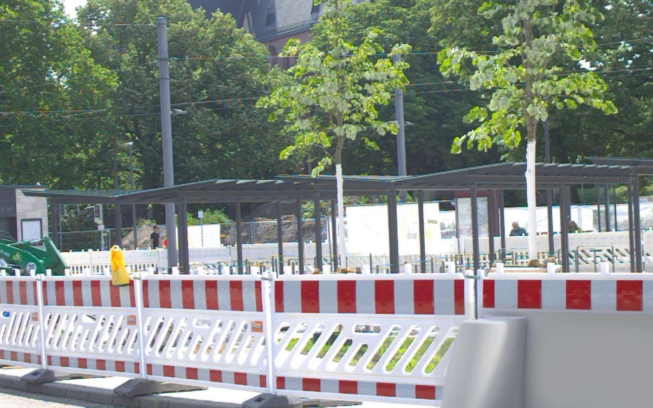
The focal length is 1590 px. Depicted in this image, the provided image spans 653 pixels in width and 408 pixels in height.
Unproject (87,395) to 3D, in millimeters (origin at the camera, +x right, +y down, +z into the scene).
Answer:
(-2287, 1820, 15159)

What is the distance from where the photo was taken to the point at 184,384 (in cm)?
1417

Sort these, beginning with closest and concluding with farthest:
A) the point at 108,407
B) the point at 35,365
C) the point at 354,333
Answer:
the point at 108,407 → the point at 35,365 → the point at 354,333

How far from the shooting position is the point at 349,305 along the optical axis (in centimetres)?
1210

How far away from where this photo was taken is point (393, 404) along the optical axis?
39.3 feet

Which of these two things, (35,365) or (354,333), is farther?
(354,333)

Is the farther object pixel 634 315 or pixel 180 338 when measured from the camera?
pixel 180 338

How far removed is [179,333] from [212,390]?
686 cm

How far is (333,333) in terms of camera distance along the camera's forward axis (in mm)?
22700

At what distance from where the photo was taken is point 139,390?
14.3 metres

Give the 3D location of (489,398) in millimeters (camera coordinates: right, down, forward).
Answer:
(1130, 1339, 11007)

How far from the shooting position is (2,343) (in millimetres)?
17557

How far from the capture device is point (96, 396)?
593 inches

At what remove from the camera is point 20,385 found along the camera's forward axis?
1666 centimetres

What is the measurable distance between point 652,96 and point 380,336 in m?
53.5

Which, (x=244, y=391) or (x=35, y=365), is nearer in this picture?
(x=244, y=391)

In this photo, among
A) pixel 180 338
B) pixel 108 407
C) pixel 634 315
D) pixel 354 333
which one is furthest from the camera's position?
pixel 354 333

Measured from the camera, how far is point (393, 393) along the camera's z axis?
11756 millimetres

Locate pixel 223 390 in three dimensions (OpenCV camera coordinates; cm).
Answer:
(-92, 165, 1413)

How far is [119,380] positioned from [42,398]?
777 mm

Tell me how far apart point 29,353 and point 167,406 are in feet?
11.3

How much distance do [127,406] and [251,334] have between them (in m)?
9.05

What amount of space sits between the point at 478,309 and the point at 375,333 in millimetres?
11658
